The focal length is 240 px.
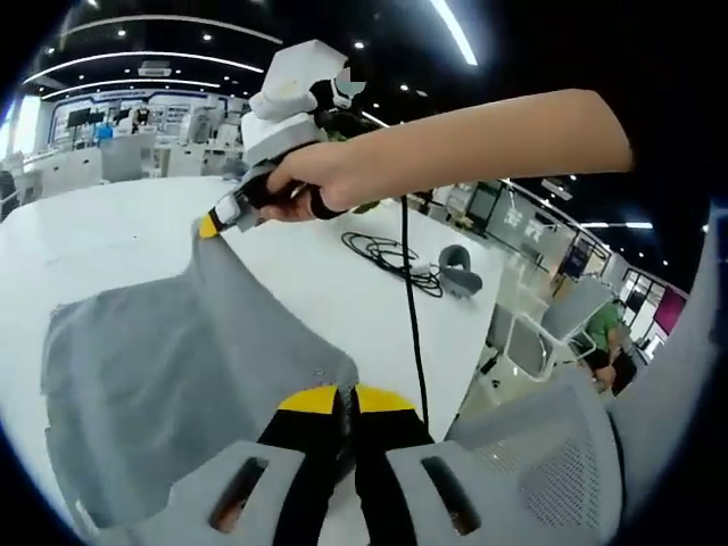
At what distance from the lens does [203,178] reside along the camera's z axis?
2.734 ft

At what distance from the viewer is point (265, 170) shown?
190mm

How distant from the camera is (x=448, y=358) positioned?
359mm

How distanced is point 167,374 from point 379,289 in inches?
15.63

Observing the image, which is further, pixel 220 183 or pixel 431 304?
pixel 220 183

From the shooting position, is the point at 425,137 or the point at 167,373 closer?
the point at 425,137

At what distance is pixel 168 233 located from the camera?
39.3 cm

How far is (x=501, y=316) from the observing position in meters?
1.193

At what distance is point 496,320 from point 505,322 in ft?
0.211

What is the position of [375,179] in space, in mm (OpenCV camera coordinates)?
(13, -67, 155)

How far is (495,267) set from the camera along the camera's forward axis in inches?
42.16

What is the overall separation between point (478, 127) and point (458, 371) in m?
0.342

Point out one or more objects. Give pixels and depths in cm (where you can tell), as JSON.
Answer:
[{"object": "white table", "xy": [102, 239]}, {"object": "black cable", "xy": [387, 256]}, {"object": "grey towel", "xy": [171, 375], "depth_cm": 17.0}]

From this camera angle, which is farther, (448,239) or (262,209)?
(448,239)

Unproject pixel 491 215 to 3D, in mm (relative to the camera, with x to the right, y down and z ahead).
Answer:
(3295, -1522, 5079)

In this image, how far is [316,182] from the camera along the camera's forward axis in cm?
18.1

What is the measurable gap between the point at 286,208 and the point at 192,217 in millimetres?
447

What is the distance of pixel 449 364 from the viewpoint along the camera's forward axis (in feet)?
1.143
